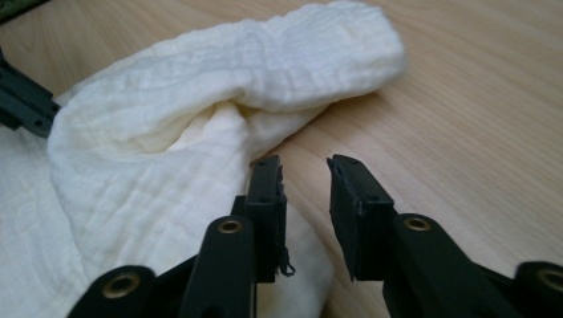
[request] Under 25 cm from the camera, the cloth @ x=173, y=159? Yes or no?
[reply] yes
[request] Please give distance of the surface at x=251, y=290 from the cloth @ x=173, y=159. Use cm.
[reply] 7.5
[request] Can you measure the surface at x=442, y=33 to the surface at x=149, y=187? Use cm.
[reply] 18.3
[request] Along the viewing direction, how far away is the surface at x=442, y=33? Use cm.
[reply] 17.3
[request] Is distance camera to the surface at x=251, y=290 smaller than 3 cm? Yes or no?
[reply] no
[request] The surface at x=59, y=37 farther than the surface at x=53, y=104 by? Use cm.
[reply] 6.9
